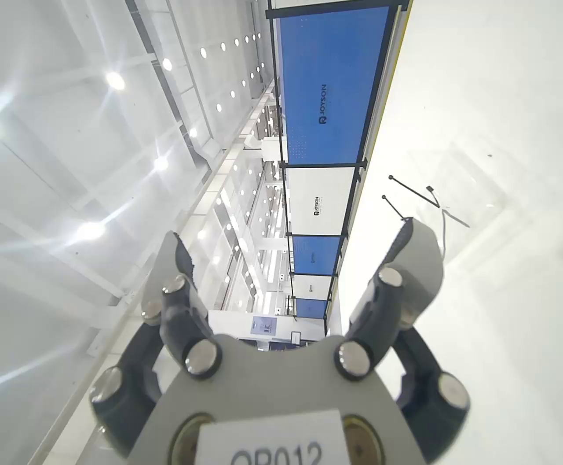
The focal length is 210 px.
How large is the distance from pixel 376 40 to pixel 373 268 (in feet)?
6.440

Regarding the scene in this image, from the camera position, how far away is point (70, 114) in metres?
2.227

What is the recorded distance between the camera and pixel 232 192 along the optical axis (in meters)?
5.165

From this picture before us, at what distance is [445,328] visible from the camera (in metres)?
0.213

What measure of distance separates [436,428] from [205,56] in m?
5.520

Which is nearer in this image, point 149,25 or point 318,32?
point 318,32

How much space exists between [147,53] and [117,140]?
146.5 centimetres

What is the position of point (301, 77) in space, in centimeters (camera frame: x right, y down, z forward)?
(16.3, -132.5, 183.3)

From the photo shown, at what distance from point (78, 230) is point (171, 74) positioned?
2905 millimetres

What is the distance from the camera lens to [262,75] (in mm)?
6472

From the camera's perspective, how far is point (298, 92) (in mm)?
1937

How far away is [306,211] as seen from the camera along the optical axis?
315.9 centimetres

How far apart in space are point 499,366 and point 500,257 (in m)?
0.084

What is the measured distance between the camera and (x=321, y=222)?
3278 mm

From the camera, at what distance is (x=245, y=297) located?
644.2cm

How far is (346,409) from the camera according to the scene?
51 mm

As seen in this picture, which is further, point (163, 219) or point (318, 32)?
point (163, 219)

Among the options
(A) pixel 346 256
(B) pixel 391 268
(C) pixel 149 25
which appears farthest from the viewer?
(C) pixel 149 25

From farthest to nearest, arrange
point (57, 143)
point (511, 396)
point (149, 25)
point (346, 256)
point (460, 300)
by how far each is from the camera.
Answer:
point (149, 25) > point (57, 143) > point (346, 256) > point (460, 300) > point (511, 396)

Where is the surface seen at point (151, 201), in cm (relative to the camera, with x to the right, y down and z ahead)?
(-230.5, -33.7, 339.6)

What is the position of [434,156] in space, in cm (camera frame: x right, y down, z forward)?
(18.3, -7.9, 24.3)

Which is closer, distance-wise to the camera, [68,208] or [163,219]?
[68,208]

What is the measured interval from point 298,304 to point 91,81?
18.362ft
